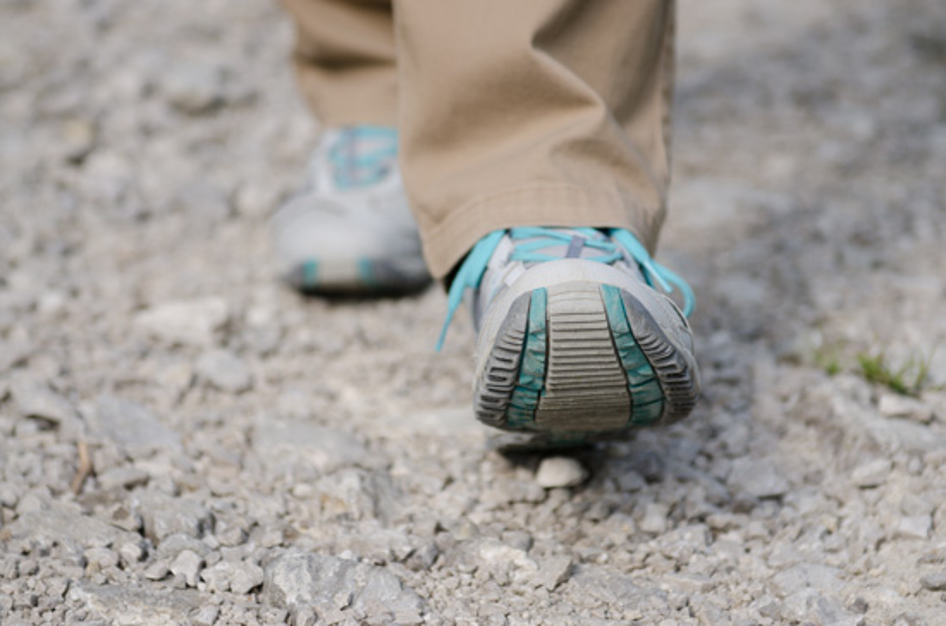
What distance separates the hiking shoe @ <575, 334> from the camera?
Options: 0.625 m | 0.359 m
0.625 m
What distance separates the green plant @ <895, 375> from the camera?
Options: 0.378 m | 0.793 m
0.793 m
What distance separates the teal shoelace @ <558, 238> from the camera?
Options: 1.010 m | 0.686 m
0.686 m
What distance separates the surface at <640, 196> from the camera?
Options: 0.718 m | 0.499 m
0.718 m
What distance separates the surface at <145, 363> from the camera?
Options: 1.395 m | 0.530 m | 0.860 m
0.860 m
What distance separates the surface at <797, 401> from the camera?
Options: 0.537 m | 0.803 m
0.803 m
